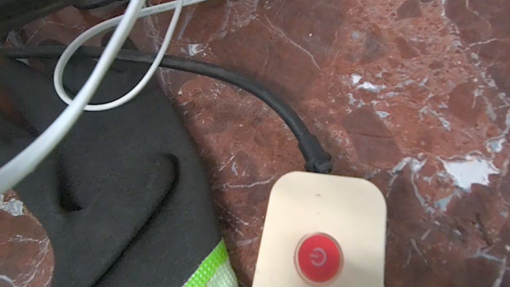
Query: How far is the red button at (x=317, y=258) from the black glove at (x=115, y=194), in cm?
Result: 10.3
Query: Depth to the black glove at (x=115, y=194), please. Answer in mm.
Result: 174
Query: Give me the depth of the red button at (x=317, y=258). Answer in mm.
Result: 129
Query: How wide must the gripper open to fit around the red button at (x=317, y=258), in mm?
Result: 16
